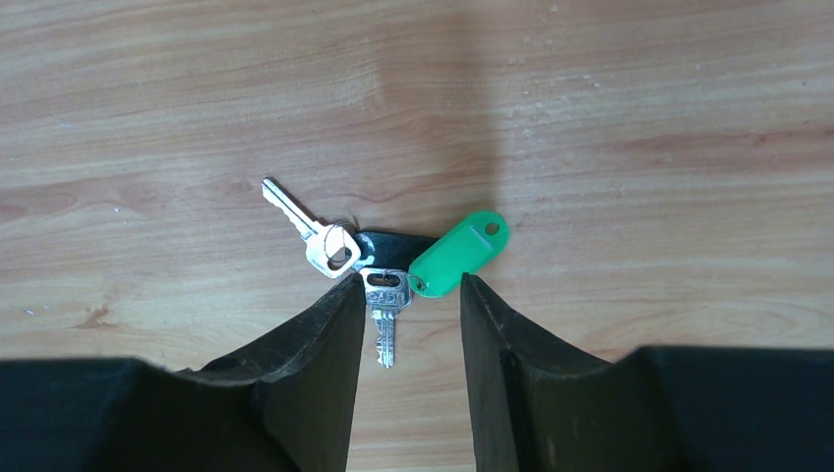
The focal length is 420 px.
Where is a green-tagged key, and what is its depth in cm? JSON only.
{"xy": [473, 243], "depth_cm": 17.4}
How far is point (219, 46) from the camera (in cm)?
16.7
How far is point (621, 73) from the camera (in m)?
0.156
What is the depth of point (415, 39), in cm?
16.0
